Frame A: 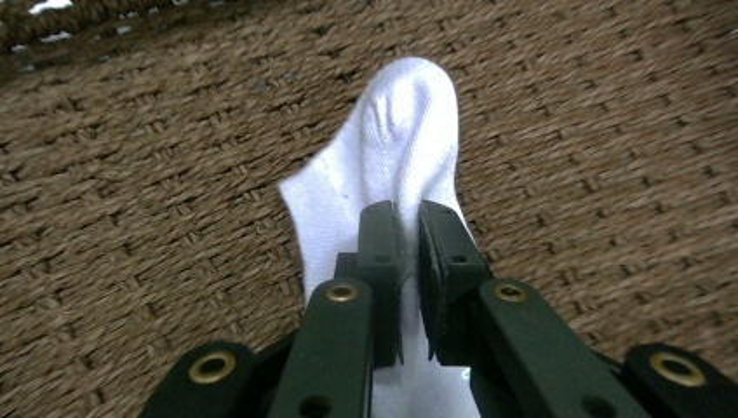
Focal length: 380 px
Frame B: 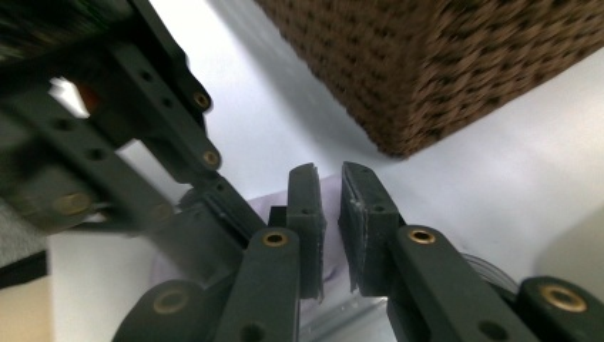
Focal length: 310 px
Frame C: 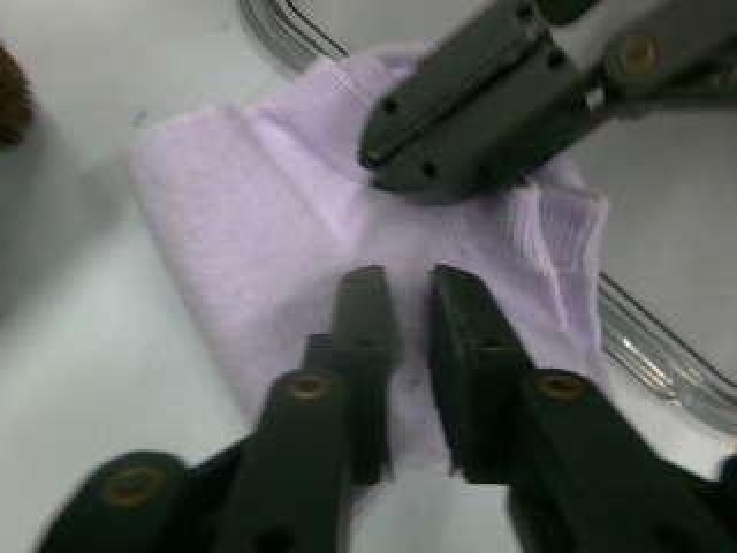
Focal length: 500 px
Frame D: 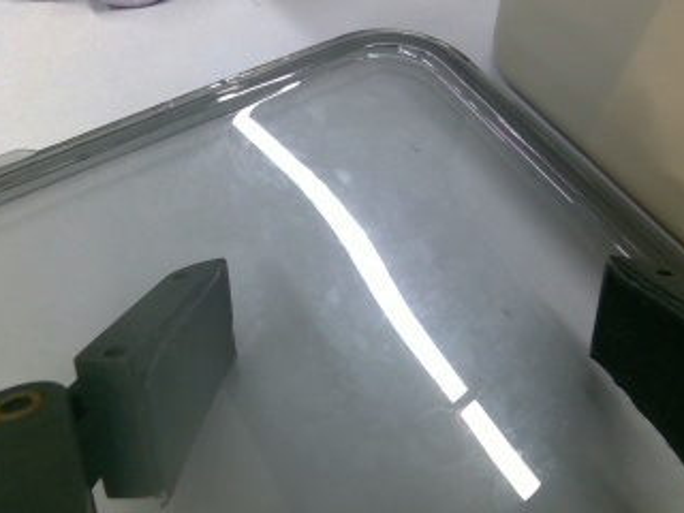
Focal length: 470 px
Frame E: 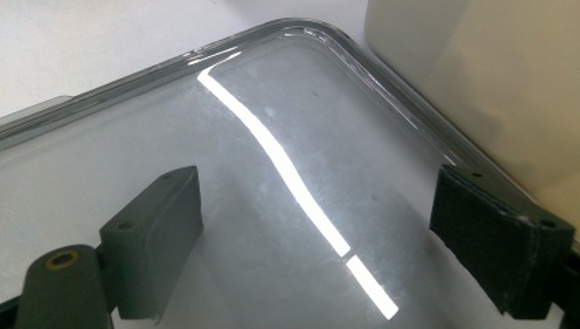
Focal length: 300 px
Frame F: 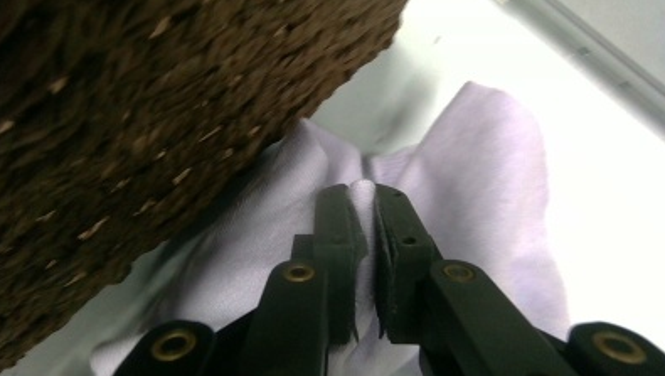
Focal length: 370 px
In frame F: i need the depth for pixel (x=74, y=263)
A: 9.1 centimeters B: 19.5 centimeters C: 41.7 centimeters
A
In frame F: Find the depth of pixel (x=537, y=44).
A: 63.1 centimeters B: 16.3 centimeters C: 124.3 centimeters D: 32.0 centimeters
B
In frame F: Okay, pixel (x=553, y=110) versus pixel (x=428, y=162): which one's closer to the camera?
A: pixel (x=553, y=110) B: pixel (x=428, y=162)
B
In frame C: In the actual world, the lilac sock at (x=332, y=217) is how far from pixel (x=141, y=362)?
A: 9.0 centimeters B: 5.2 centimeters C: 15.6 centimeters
B
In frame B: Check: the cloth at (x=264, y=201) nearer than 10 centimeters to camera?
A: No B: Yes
A
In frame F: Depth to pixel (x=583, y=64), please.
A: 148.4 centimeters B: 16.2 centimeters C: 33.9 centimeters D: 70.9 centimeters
B
